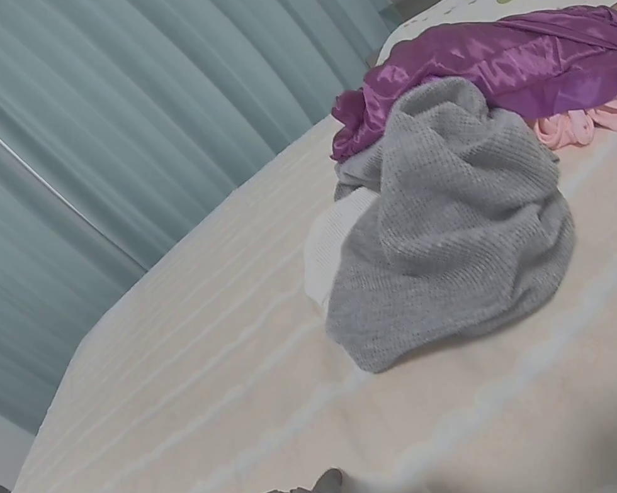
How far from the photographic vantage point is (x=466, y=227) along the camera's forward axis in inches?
7.04

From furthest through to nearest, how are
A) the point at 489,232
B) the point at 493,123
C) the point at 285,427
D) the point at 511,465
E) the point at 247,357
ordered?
the point at 247,357
the point at 285,427
the point at 493,123
the point at 489,232
the point at 511,465

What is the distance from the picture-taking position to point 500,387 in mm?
150

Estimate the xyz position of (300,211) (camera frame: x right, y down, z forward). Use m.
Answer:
(-0.012, -0.056, 0.527)

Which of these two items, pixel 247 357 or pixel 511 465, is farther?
pixel 247 357

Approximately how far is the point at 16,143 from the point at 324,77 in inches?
51.32

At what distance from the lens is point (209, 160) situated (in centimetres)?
130.1

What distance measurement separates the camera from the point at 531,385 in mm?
140

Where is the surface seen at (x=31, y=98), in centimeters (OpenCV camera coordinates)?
(-108.6, -67.6, 104.7)

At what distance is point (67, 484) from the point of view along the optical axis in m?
0.333

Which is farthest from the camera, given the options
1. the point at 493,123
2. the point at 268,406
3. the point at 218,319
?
the point at 218,319

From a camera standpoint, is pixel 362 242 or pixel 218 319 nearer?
pixel 362 242

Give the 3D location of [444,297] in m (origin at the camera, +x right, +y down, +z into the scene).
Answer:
(0.078, 0.027, 0.180)

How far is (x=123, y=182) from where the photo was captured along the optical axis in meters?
1.253

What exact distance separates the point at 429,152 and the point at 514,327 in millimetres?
111

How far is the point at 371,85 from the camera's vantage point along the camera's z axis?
29.8 cm

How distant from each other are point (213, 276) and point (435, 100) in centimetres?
45.4

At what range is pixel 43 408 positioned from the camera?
1540 mm

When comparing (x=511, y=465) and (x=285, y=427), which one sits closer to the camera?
(x=511, y=465)

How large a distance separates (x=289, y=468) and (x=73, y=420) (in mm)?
626

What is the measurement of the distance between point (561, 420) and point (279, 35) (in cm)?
145.1

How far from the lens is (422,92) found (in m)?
0.209

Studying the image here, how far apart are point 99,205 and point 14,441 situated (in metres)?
1.781
